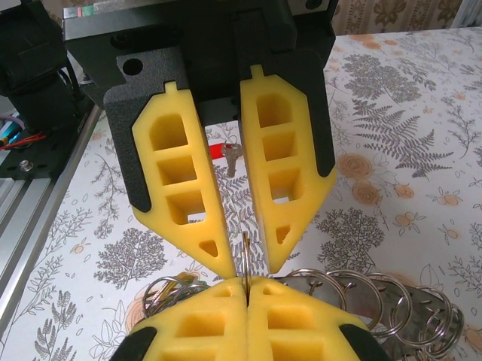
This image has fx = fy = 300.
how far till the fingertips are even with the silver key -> 26.5 cm more.
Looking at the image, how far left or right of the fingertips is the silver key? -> 1.3 cm left, roughly.
